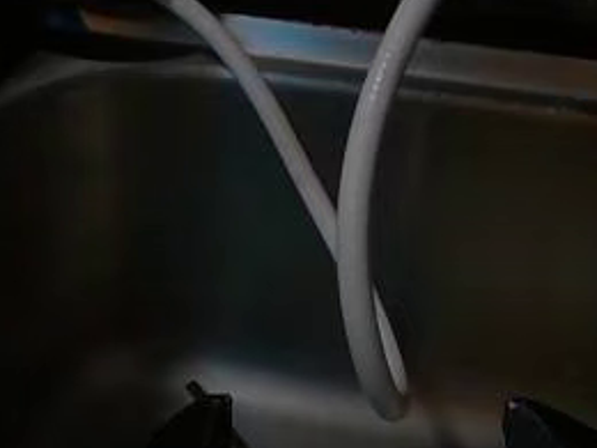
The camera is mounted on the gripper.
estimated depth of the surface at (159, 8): 44 cm.
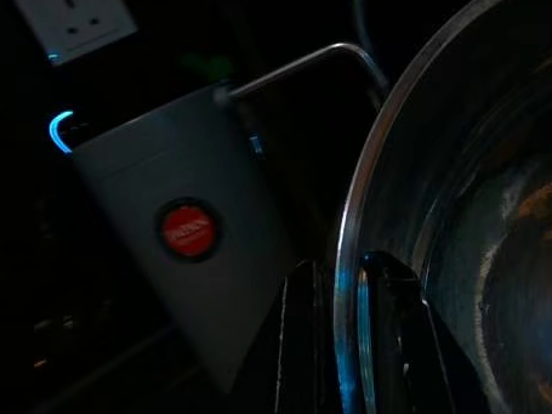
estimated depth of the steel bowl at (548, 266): 13 cm.
